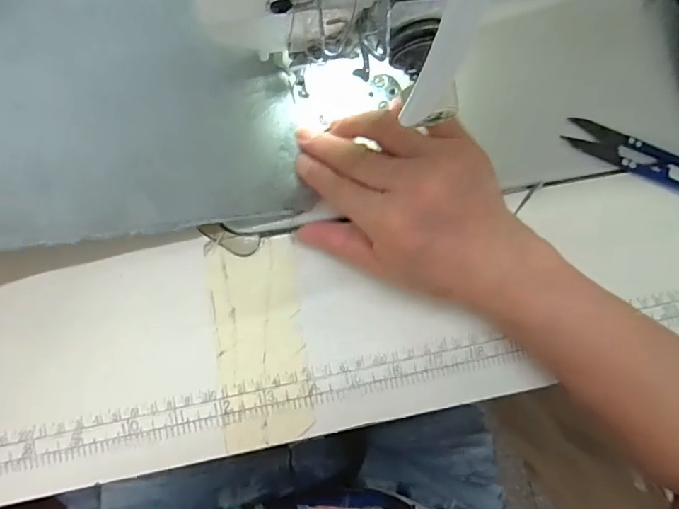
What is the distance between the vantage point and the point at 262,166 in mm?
277

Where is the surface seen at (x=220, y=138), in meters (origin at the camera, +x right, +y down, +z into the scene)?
(-0.066, -0.064, 0.270)

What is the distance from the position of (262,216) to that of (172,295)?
7.0 centimetres

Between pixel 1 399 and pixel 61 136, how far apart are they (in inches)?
5.89

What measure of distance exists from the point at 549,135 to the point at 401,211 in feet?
0.456

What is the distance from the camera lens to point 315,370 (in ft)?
0.945

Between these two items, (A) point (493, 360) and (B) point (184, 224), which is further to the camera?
(A) point (493, 360)

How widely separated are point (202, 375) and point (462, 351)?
15.5cm

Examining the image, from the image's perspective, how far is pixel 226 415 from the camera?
11.06 inches

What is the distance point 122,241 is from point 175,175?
0.148 ft

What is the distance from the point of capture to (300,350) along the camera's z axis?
287mm

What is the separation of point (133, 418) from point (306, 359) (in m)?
0.103

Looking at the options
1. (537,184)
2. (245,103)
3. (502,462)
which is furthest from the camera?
(502,462)

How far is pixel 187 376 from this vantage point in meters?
0.281

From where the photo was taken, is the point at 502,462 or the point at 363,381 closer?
the point at 363,381

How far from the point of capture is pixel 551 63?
0.315m

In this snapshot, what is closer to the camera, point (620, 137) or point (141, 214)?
point (141, 214)

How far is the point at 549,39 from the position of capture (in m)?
0.314

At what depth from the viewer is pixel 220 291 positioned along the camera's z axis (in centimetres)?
28.6

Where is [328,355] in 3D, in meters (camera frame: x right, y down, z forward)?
(-0.007, 0.060, 0.289)

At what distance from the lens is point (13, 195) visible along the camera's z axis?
0.739 ft

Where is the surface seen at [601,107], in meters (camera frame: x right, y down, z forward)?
(0.165, -0.092, 0.313)

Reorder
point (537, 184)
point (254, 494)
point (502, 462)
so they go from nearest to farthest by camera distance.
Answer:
point (537, 184), point (254, 494), point (502, 462)
